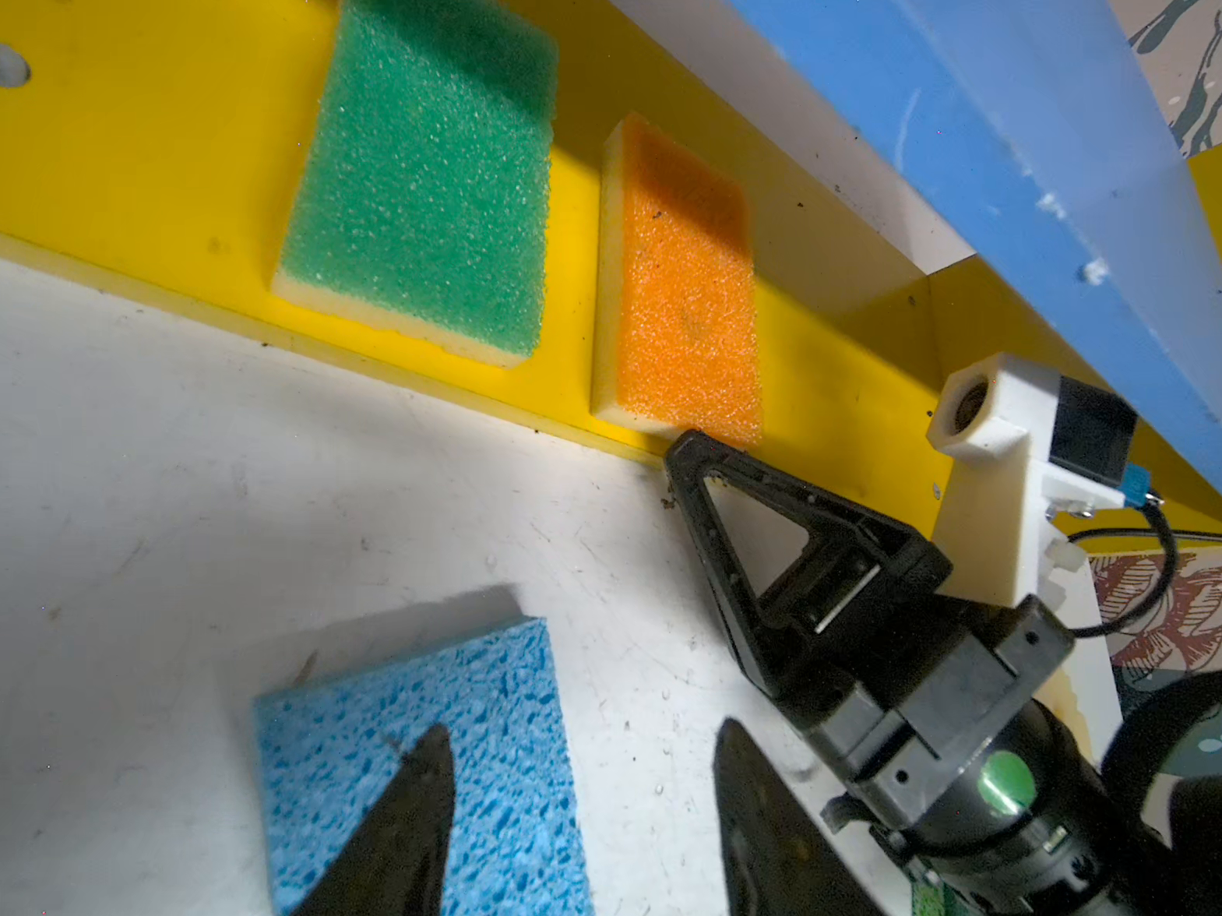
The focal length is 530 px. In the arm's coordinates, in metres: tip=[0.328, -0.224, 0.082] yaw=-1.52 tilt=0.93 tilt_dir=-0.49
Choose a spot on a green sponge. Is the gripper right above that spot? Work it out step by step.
Green sponge: at (427, 173)
Spot straight below the gripper: (454, 706)
Error right in the image ~ -0.024 m
Error up in the image ~ 0.132 m
Image right, in the arm's axes = (cos(yaw), sin(yaw)) = (cos(-1.52), sin(-1.52)) = (0.051, -0.999)
Image up, in the arm's axes = (-sin(yaw), cos(yaw)) = (0.999, 0.051)
Move = error right * image right + error up * image up = -0.024 * (0.051, -0.999) + 0.132 * (0.999, 0.051) = (0.131, 0.031) m
Target = tip + move = (0.328, -0.224) + (0.131, 0.031) = (0.459, -0.193) m
Distance to move = sqrt(0.131**2 + 0.031**2) = 0.135 m
Lined up (within 0.02 m)? 0.135 >= 0.02, so no
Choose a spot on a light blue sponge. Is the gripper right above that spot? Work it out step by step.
Light blue sponge: at (509, 765)
Spot straight below the gripper: (454, 706)
Error right in the image ~ 0.017 m
Error up in the image ~ -0.016 m
Image right, in the arm's axes = (cos(yaw), sin(yaw)) = (cos(-1.52), sin(-1.52)) = (0.051, -0.999)
Image up, in the arm's axes = (-sin(yaw), cos(yaw)) = (0.999, 0.051)
Move = error right * image right + error up * image up = 0.017 * (0.051, -0.999) + (-0.016) * (0.999, 0.051) = (-0.015, -0.018) m
Target = tip + move = (0.328, -0.224) + (-0.015, -0.018) = (0.313, -0.242) m
Distance to move = sqrt((-0.015)**2 + (-0.018)**2) = 0.023 m
Lined up (within 0.02 m)? 0.023 >= 0.02, so no
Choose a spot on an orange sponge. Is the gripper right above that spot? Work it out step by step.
Orange sponge: at (683, 286)
Spot straight below the gripper: (454, 706)
Error right in the image ~ 0.073 m
Error up in the image ~ 0.132 m
Image right, in the arm's axes = (cos(yaw), sin(yaw)) = (cos(-1.52), sin(-1.52)) = (0.051, -0.999)
Image up, in the arm's axes = (-sin(yaw), cos(yaw)) = (0.999, 0.051)
Move = error right * image right + error up * image up = 0.073 * (0.051, -0.999) + 0.132 * (0.999, 0.051) = (0.136, -0.066) m
Target = tip + move = (0.328, -0.224) + (0.136, -0.066) = (0.464, -0.290) m
Distance to move = sqrt(0.136**2 + (-0.066)**2) = 0.151 m
Lined up (within 0.02 m)? 0.151 >= 0.02, so no
